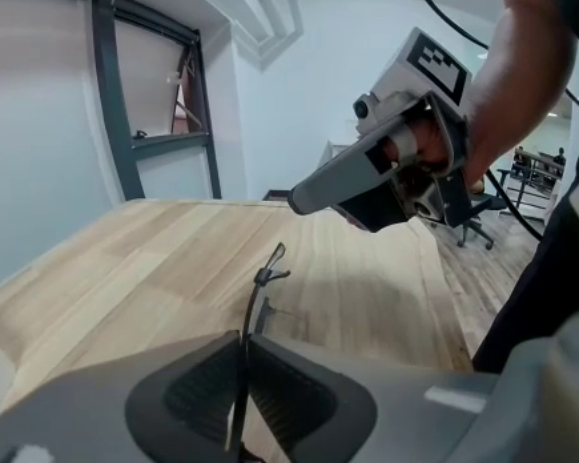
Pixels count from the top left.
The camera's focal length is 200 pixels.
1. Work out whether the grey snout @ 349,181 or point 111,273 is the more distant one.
Point 111,273
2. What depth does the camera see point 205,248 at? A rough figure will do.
~0.3 metres
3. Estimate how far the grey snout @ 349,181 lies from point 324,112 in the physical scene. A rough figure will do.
~2.5 metres
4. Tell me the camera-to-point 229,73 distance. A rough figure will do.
~1.3 metres
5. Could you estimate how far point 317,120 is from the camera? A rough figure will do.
~2.2 metres
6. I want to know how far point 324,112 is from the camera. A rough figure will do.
~2.2 metres
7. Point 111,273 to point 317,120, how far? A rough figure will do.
~2.5 metres
